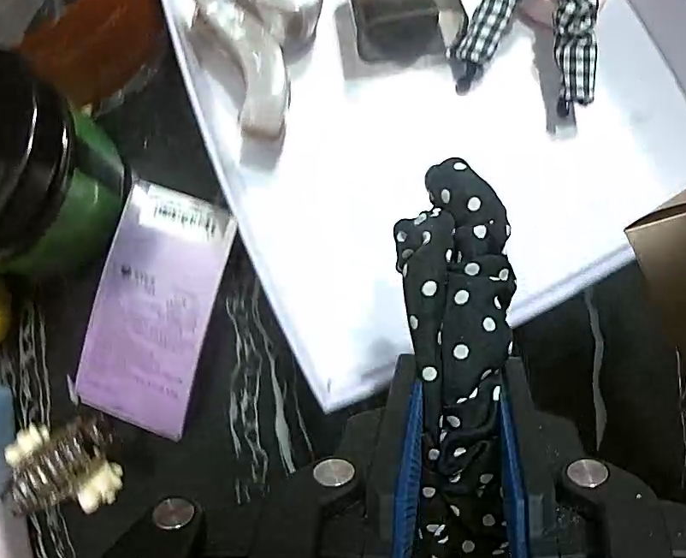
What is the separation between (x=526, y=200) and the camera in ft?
0.683

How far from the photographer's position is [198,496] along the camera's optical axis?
8.03 inches

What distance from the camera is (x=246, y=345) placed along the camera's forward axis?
20.9cm

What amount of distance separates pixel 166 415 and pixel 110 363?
0.030 meters

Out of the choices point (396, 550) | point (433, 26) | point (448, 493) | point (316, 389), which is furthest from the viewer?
point (433, 26)

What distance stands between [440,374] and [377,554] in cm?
4.6

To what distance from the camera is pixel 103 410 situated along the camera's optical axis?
0.629 ft

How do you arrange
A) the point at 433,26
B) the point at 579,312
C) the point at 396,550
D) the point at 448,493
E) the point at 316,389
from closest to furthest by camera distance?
the point at 396,550 < the point at 448,493 < the point at 316,389 < the point at 433,26 < the point at 579,312

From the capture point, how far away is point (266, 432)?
206 millimetres

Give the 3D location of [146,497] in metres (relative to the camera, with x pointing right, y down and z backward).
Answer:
(-0.089, 0.094, -0.204)

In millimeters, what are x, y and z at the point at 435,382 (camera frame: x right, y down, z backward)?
(19, 22, -107)

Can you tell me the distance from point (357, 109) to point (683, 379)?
0.631 feet

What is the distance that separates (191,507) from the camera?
0.075 meters

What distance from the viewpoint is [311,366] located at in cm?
15.0

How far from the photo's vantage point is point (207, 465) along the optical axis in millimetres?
205

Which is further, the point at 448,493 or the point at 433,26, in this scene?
the point at 433,26

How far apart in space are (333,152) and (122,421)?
0.145 metres

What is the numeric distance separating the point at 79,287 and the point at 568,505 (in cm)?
20.8

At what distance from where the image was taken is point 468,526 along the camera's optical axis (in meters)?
0.107

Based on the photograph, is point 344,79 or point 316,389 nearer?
point 316,389

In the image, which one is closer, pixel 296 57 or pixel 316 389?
pixel 316 389

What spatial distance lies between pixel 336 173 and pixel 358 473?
5.80 inches

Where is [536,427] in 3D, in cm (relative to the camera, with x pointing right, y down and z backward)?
(3.5, 2.8, -9.0)
